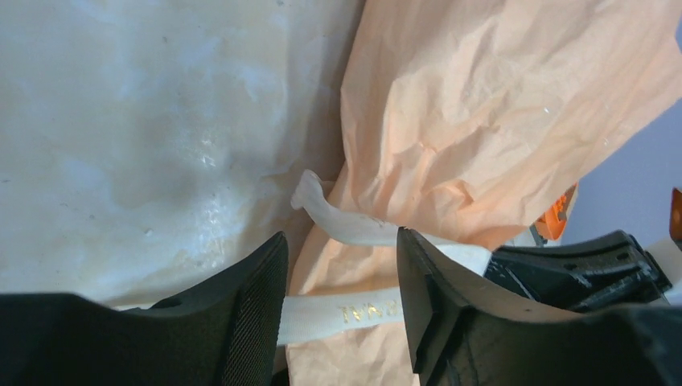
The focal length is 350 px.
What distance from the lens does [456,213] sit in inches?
8.40

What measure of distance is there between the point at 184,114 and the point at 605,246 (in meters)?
0.30

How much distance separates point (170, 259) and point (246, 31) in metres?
0.12

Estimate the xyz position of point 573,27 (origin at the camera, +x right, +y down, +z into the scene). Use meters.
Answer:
(0.109, -0.080, 0.166)

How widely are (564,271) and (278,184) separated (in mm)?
217

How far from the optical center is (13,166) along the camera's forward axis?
0.12m

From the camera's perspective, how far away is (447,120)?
0.18 meters

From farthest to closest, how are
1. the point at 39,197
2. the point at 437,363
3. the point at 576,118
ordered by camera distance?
the point at 576,118 > the point at 39,197 > the point at 437,363

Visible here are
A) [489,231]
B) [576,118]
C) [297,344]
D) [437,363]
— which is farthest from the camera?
[489,231]

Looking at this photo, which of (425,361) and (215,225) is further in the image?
(215,225)

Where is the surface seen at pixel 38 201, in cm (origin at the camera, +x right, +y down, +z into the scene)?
(-11.6, 0.3, 12.9)

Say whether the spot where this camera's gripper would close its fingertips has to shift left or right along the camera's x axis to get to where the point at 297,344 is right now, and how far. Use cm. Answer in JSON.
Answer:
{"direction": "left", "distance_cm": 2.5}

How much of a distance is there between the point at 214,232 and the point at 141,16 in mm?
102

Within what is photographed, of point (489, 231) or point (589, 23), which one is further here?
point (489, 231)

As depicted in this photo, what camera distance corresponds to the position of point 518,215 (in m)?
0.24

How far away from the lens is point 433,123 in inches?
7.26

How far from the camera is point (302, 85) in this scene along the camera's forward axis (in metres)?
0.20

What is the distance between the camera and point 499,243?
0.774 ft

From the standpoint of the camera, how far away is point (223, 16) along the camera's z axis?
16.3 cm

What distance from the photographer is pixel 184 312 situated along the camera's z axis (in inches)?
2.43

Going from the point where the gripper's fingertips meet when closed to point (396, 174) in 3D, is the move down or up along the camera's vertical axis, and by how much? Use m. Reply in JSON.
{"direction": "up", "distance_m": 0.030}

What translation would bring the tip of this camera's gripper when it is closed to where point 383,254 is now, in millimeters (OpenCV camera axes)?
(21, 15, 47)

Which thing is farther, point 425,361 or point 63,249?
point 63,249

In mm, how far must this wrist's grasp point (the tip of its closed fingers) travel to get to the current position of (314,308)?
52

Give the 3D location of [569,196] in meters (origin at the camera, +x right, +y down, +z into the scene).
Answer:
(0.336, 0.005, 0.519)

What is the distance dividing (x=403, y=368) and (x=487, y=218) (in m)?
0.11

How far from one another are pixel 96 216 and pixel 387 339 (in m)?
0.15
